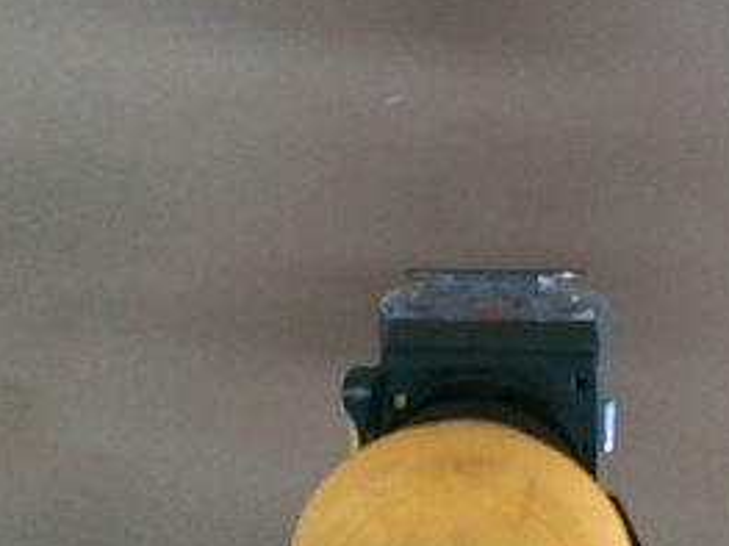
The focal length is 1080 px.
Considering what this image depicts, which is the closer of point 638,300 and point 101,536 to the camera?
point 638,300

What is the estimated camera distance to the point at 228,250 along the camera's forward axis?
0.295 metres

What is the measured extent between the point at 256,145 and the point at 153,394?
7.8 cm

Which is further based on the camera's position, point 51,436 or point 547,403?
point 51,436

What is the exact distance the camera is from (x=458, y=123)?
0.900 ft

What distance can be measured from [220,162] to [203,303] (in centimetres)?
4.0

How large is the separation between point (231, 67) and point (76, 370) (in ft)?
0.316

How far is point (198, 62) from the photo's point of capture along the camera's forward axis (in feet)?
0.912

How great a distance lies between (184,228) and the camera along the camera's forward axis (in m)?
0.294

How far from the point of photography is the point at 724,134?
266 millimetres

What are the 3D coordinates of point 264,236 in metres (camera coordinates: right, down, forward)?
(-0.025, -0.010, 0.292)

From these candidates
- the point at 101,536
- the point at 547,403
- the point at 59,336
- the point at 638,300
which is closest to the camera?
the point at 547,403

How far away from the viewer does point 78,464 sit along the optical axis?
0.324 meters

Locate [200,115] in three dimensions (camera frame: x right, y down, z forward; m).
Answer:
(-0.041, -0.041, 0.283)

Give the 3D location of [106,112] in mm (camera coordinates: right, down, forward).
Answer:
(-65, -42, 286)

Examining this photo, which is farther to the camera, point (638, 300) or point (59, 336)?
point (59, 336)

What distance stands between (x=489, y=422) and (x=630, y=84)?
0.159 meters

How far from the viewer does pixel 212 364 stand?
1.010 feet

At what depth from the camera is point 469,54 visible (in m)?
0.268

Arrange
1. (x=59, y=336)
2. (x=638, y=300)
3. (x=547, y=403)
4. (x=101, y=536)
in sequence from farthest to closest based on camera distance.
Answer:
(x=101, y=536) → (x=59, y=336) → (x=638, y=300) → (x=547, y=403)

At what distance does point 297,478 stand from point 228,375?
0.036 meters

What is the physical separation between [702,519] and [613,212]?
9.8cm

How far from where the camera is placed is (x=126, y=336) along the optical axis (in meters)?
0.308
